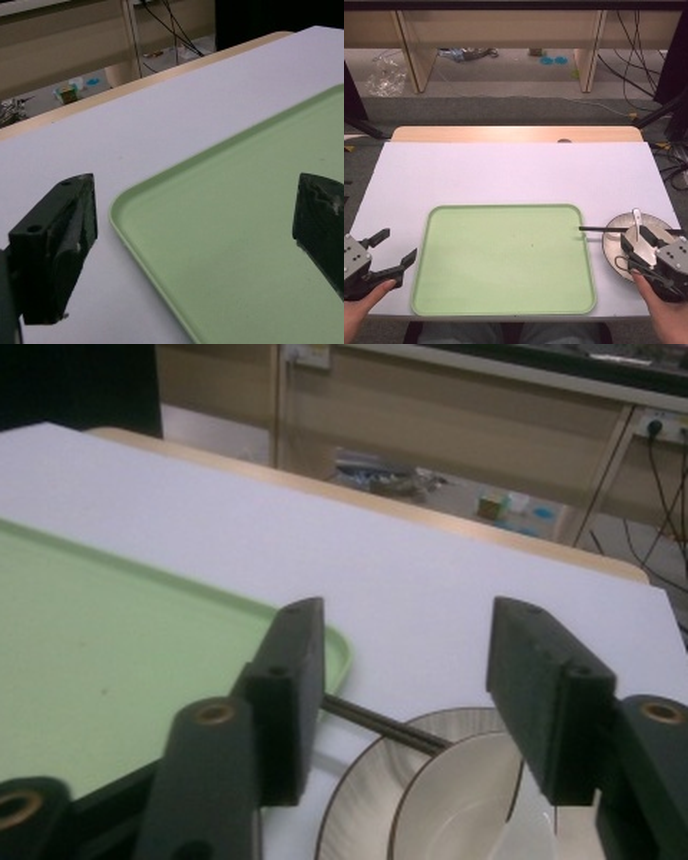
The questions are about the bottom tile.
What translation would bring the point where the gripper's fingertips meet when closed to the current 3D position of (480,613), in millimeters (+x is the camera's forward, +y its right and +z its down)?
(272, 100, 3)

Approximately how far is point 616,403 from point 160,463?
1.381 metres

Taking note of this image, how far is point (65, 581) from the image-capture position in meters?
0.359

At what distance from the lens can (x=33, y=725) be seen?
0.254m

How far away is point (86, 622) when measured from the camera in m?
0.324

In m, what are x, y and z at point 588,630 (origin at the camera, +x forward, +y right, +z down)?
(0.380, 0.204, 0.024)

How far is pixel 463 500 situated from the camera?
2372mm

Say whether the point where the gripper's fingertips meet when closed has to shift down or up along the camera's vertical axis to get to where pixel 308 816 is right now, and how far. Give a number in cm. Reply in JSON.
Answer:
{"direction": "down", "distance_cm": 9.7}

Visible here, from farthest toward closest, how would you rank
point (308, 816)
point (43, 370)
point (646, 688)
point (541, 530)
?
point (541, 530) → point (43, 370) → point (646, 688) → point (308, 816)

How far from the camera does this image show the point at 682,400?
50.26 inches

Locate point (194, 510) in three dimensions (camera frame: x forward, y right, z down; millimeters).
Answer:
(480, -151, -93)

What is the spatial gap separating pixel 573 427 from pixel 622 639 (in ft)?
4.340

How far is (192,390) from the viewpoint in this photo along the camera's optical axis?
74.39 inches

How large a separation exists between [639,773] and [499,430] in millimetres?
1675

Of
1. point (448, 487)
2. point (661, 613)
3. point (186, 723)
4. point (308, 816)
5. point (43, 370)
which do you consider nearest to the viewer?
point (186, 723)

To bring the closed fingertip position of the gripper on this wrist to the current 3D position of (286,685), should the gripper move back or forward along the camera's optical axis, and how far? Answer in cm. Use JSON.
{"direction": "back", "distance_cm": 3.8}

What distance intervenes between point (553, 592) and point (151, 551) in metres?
0.362

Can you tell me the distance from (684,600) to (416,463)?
1073 mm

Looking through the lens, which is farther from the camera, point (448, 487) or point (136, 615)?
point (448, 487)

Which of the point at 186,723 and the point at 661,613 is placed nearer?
the point at 186,723

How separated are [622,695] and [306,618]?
311 millimetres

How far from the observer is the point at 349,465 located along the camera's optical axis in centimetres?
252.7

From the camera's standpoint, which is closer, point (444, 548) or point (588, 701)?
point (588, 701)

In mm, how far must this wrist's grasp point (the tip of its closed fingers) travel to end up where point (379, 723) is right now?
133

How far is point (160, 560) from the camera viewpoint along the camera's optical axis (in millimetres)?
401

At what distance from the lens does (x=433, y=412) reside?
1.597 meters

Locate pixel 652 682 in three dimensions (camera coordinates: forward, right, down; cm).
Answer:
(33.5, 22.9, 6.0)
